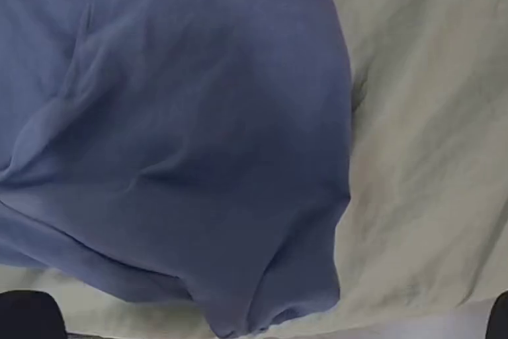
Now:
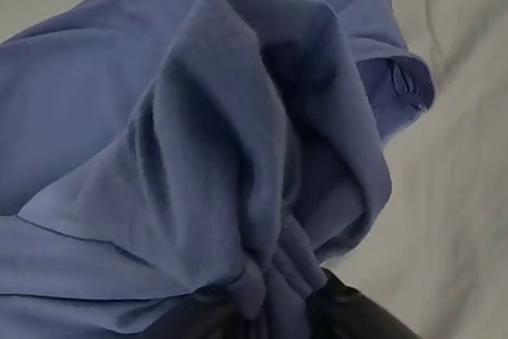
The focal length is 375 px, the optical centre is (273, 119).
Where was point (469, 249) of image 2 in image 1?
[367, 20]
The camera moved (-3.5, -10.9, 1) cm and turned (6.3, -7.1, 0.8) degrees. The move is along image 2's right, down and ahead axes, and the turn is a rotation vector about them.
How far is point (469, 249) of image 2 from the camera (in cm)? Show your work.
In image 1: (367, 20)
Lens distortion: too large to triangulate
Estimated depth ≈ 18.8 cm
